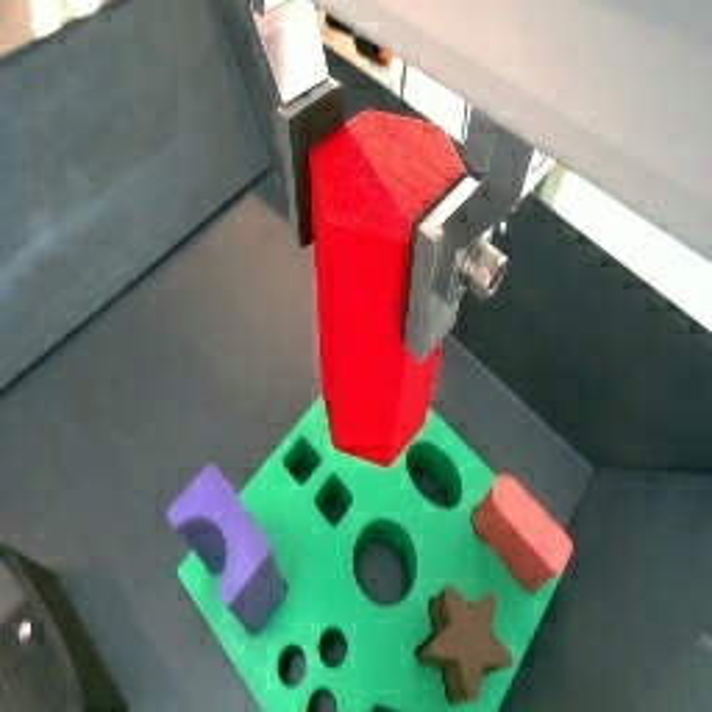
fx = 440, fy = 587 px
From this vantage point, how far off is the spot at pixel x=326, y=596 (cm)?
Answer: Depth: 34.1 cm.
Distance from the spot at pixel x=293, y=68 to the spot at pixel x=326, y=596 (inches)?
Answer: Just about 11.7 in.
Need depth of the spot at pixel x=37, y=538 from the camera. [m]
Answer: That's 0.401 m.
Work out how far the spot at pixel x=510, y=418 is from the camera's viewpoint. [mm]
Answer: Maybe 463 mm.
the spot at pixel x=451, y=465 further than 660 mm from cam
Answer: no
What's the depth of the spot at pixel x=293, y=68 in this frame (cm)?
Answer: 12.3 cm from the camera.
